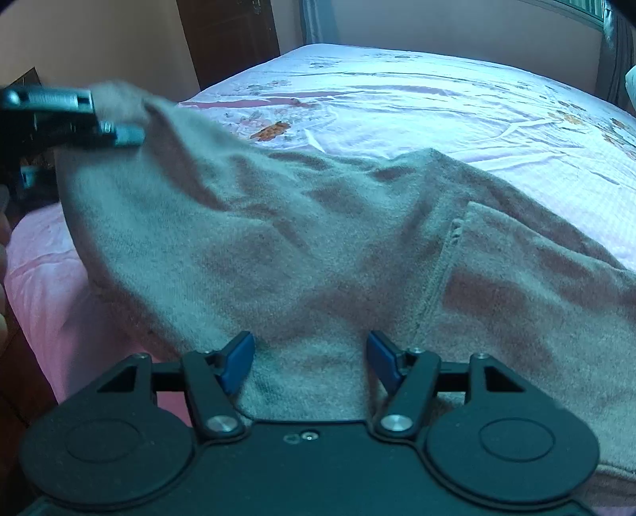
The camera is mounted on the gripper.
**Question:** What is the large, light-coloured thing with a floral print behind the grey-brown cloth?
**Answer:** It is a bed covered with a floral sheet.

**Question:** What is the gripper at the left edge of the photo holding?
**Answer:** It is holding a corner of a grey-brown piece of fabric.

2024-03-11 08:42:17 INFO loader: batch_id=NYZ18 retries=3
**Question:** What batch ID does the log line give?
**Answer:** NYZ18

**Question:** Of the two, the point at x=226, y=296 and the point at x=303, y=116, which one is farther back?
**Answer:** the point at x=303, y=116

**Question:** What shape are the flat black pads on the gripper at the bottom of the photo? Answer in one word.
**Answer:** Round

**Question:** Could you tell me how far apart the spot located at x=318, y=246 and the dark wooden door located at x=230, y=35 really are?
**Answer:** roughly 2.090 m

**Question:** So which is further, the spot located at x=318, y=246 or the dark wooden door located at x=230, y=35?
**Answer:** the dark wooden door

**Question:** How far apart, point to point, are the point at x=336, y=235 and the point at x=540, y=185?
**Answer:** roughly 0.225 m

